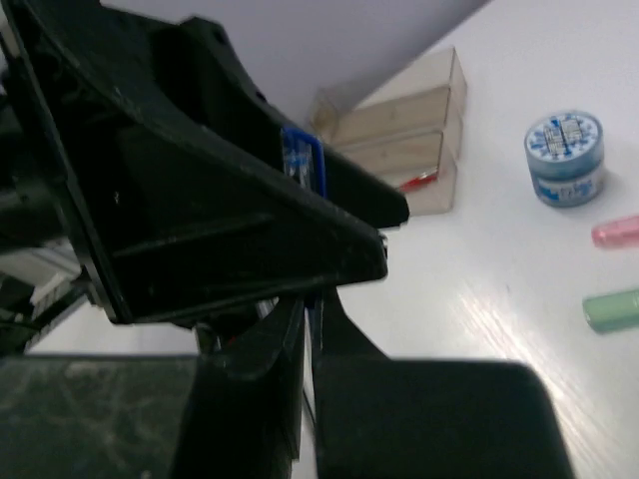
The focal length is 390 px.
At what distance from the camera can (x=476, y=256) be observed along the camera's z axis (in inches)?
16.45

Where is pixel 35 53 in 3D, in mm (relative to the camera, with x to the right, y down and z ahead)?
(-77, -48, 102)

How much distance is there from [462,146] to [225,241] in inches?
18.03

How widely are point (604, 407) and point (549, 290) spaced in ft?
0.34

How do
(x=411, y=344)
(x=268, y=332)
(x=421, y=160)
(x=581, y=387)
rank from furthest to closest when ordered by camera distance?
(x=421, y=160) → (x=411, y=344) → (x=581, y=387) → (x=268, y=332)

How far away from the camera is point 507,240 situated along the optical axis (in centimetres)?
40.9

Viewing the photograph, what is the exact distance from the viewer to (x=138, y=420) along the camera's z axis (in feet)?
0.10

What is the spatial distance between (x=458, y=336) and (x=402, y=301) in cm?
7.4

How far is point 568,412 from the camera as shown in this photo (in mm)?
306

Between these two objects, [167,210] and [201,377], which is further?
[167,210]

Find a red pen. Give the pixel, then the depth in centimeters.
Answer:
(419, 182), 50.5 centimeters

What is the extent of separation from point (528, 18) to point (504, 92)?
6.02 inches

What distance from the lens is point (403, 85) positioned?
64.4 centimetres

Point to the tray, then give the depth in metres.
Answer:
(399,131), 0.585 metres

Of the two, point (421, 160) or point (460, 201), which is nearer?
point (460, 201)

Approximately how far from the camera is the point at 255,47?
607 millimetres

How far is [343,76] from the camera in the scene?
68.6 centimetres

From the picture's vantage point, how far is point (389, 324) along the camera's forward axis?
0.43 m

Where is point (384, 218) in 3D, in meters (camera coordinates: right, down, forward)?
(0.022, -0.007, 0.150)
